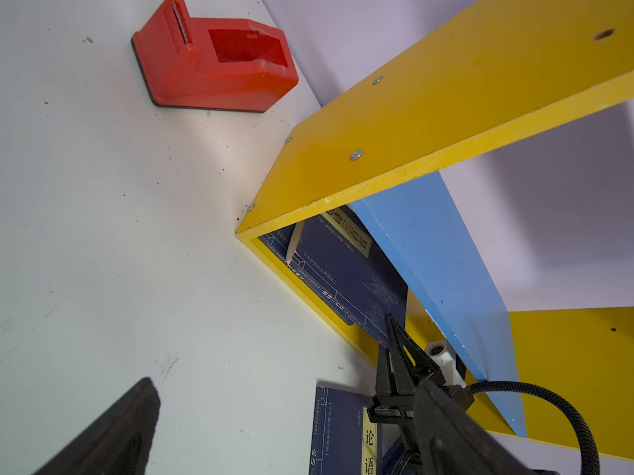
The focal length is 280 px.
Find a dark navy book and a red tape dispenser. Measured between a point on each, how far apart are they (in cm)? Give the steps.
Dark navy book: pixel (345, 438), depth: about 34.1 cm
Red tape dispenser: pixel (210, 63), depth: about 24.7 cm
Gap in the image plane: about 40.3 cm
Depth gap = 34.1 - 24.7 = 9.4 cm
Total distance = sqrt(gap in the image plane^2 + depth gap^2) = sqrt(40.3^2 + 9.4^2) = 41.4 cm
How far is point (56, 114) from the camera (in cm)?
20.8
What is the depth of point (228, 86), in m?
0.276
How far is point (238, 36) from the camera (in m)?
0.278
